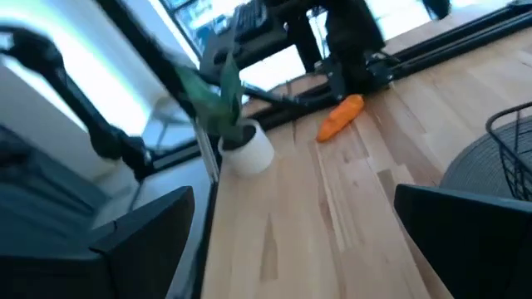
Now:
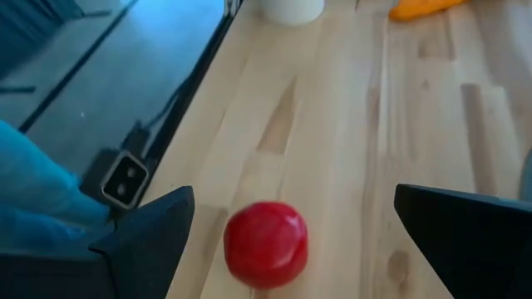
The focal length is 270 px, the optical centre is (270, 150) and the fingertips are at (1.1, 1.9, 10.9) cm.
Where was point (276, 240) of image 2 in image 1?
out of view
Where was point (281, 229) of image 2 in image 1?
out of view
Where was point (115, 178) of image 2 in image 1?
out of view
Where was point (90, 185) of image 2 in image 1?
out of view
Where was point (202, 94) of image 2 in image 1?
[214, 252]
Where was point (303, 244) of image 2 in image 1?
out of view
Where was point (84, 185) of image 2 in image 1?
out of view
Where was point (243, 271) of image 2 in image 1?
out of view
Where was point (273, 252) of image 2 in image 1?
out of view
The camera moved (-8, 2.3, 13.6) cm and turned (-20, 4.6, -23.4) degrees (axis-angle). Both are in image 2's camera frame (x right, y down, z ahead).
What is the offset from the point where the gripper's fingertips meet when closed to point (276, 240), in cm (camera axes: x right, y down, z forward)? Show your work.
In image 1: out of view, so can't triangulate
Estimated depth: about 18.7 cm
Right of the camera = (x - centre x) * depth / focal length = (276 - 270) * 18.7 / 270 = 0.4 cm
Down from the camera = (y - centre y) * depth / focal length = (240 - 150) * 18.7 / 270 = 6.2 cm
From the fingertips = (right, down, depth) - fingertips = (0.4, 6.2, 18.7) - (1.1, 1.9, 10.9) = (-0.7, 4.3, 7.8) cm
Would closing now pinch that exact spot? no
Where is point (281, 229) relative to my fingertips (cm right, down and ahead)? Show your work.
In image 1: out of view, so can't triangulate
Estimated depth: about 19.2 cm
Right of the camera = (x - centre x) * depth / focal length = (281 - 270) * 19.2 / 270 = 0.8 cm
Down from the camera = (y - centre y) * depth / focal length = (229 - 150) * 19.2 / 270 = 5.6 cm
From the fingertips = (right, down, depth) - fingertips = (0.8, 5.6, 19.2) - (1.1, 1.9, 10.9) = (-0.3, 3.7, 8.3) cm
Would closing now pinch that exact spot? no
